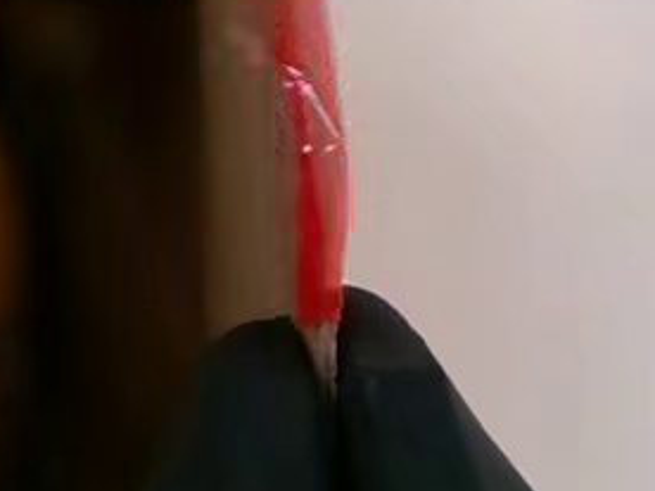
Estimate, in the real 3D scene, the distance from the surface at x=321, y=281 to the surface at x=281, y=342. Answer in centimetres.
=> 0.7 cm
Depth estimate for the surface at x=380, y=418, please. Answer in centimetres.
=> 6.9 cm
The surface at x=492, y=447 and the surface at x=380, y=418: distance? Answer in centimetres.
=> 0.9 cm
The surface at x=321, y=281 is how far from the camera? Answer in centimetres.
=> 8.1 cm
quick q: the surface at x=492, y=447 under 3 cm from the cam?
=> no
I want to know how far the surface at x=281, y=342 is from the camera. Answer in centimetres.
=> 7.8 cm
